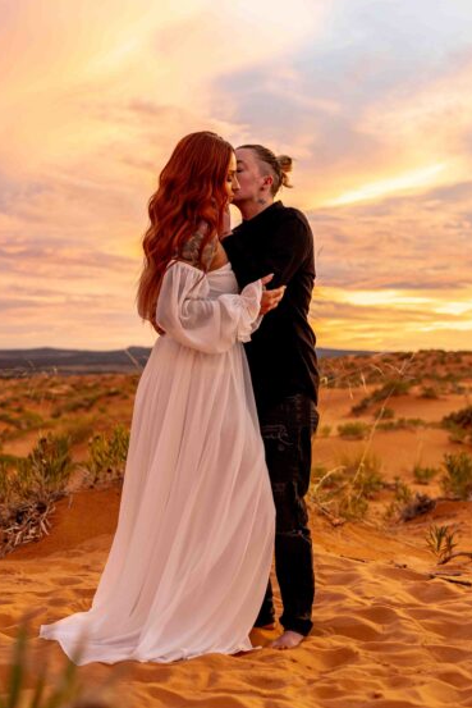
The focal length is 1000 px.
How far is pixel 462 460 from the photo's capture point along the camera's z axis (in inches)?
561

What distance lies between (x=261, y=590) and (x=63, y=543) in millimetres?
4072

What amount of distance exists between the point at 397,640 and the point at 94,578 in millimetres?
2564

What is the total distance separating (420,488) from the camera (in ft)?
50.6

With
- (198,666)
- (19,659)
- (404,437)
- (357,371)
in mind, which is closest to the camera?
(19,659)

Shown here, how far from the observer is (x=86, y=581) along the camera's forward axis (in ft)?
23.6

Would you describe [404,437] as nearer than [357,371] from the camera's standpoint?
No

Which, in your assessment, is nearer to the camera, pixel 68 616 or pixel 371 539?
pixel 68 616

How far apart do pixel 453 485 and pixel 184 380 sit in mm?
8694

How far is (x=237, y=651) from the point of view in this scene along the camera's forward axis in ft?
17.1

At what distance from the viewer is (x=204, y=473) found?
17.3 feet

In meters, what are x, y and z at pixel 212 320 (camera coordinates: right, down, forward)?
(-0.12, -0.17, 5.12)

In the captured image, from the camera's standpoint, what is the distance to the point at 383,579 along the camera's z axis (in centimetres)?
746

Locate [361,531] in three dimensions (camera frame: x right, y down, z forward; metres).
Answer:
(1.28, 1.81, 10.24)

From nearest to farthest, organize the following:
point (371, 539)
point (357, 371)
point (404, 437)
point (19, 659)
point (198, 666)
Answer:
point (19, 659) → point (198, 666) → point (357, 371) → point (371, 539) → point (404, 437)

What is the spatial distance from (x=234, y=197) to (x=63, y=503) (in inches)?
196

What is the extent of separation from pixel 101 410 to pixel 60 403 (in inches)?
182

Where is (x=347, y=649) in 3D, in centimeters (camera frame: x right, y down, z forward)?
(60, 159, 542)

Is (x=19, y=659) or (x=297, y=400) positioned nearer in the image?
(x=19, y=659)

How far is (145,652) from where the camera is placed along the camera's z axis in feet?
16.5

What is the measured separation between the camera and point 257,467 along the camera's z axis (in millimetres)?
5346

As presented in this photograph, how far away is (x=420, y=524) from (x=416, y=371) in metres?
29.2

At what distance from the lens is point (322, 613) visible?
6269 mm
